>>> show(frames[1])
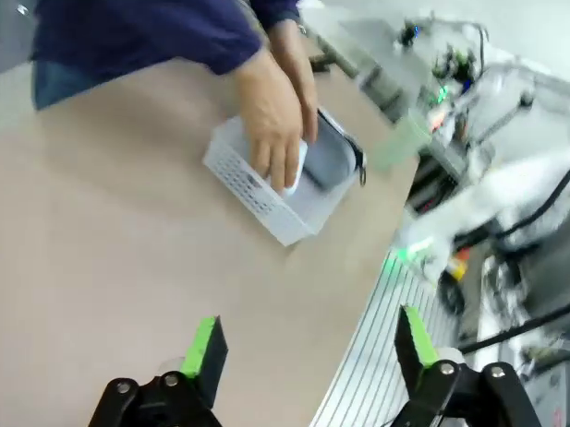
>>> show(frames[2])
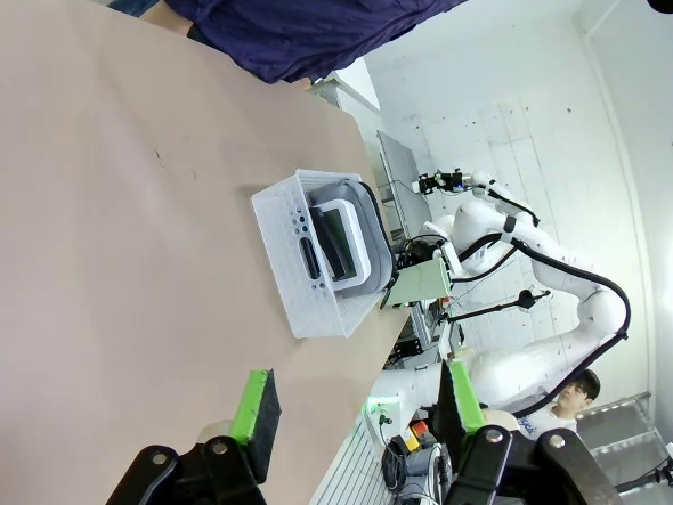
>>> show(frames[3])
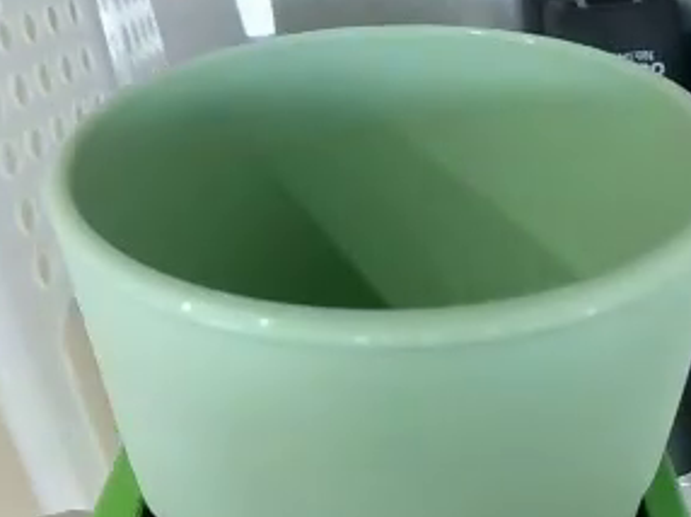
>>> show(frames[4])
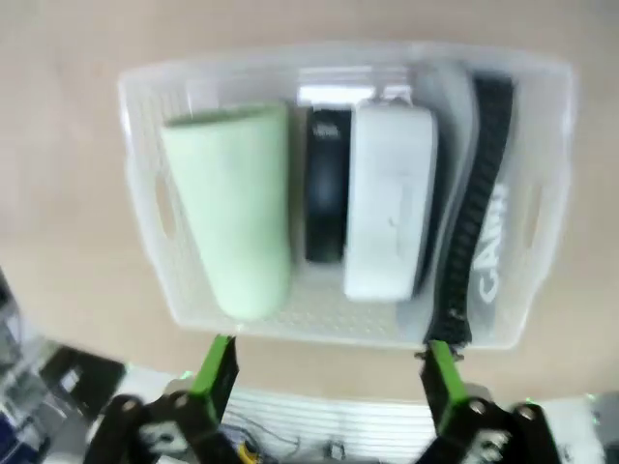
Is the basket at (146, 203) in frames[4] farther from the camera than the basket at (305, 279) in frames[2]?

No

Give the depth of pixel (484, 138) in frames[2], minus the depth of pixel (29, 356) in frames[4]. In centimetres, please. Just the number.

134.7

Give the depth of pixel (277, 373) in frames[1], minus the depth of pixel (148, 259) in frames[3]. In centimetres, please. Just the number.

29.6

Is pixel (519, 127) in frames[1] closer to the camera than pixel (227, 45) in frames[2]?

No

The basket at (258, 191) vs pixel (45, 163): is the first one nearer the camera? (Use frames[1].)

No

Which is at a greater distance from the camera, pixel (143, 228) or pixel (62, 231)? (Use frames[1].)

pixel (143, 228)

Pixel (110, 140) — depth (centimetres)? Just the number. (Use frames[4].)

30.3

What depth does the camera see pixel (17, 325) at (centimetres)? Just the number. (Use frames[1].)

25.9

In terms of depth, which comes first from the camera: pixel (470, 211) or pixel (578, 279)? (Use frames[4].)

pixel (470, 211)

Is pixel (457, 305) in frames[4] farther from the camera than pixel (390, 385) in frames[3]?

Yes

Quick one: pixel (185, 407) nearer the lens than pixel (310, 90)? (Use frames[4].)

Yes

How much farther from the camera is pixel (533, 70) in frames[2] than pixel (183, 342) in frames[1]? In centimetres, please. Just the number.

232.5

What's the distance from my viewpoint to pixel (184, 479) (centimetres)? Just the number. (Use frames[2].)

8.6

